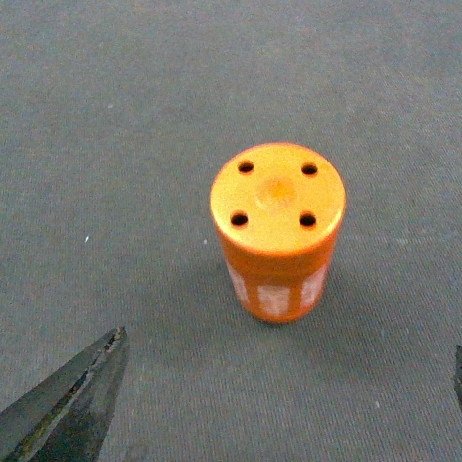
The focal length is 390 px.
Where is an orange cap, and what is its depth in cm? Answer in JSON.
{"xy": [278, 228], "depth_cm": 12.0}
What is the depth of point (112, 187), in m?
0.23
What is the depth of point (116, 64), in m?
0.28
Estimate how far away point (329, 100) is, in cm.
25.4
